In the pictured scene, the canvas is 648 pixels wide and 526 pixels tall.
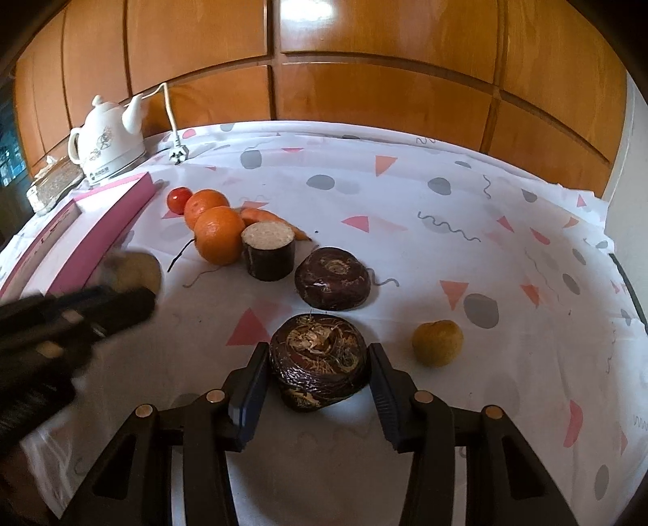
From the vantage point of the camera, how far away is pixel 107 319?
0.244 feet

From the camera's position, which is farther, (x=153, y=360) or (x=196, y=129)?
(x=196, y=129)

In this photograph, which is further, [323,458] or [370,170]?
[370,170]

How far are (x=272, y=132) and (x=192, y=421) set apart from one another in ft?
1.435

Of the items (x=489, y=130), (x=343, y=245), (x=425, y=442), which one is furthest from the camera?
(x=489, y=130)

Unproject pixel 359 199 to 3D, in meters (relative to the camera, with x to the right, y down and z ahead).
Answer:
(0.041, -0.082, 0.237)

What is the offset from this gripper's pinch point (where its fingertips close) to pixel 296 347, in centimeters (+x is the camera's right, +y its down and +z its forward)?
(-1.0, -0.9, -2.6)

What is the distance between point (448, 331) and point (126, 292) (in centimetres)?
15.7

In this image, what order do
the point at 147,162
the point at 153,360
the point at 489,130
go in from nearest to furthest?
the point at 153,360 < the point at 489,130 < the point at 147,162

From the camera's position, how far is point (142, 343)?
0.121m

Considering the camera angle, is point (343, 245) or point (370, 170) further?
point (370, 170)

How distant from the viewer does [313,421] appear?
0.102m

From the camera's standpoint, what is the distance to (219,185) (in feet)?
0.840

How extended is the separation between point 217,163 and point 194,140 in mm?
181

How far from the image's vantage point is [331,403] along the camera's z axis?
100 mm

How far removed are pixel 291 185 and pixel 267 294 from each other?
15.0 centimetres

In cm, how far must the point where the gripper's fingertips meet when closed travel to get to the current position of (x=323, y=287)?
3.4

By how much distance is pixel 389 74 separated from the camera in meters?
0.285

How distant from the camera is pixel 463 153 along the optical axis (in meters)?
0.329

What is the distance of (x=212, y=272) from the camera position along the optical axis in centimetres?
16.5

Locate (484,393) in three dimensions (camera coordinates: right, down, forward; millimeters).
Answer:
(92, 62, 105)

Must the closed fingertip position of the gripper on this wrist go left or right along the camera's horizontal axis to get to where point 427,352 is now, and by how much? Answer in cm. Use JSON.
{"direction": "right", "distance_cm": 5.4}

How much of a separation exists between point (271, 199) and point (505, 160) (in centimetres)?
42.8

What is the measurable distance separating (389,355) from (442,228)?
0.148m

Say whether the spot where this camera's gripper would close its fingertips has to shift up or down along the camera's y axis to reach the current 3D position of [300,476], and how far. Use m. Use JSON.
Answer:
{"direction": "down", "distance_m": 0.047}

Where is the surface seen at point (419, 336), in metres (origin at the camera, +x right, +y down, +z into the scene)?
(0.053, 0.028, 0.120)

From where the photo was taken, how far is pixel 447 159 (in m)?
0.322
